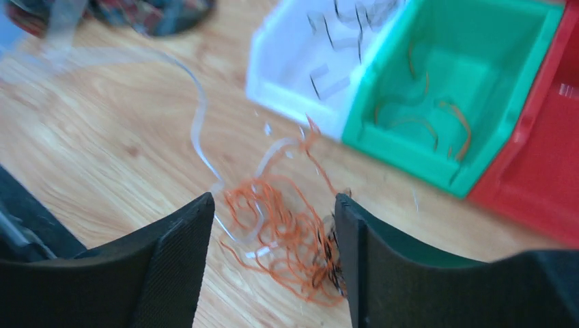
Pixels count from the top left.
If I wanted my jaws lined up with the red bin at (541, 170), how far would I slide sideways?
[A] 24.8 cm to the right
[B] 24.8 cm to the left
[A] 24.8 cm to the right
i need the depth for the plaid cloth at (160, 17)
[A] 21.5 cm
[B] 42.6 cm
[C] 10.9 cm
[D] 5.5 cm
[B] 42.6 cm
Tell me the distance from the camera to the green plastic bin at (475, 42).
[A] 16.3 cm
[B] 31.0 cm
[B] 31.0 cm
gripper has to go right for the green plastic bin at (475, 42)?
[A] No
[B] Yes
[B] Yes
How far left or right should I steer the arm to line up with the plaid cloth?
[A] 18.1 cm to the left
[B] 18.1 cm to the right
[A] 18.1 cm to the left
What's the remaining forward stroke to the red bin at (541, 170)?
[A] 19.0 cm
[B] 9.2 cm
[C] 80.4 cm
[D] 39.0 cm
[B] 9.2 cm
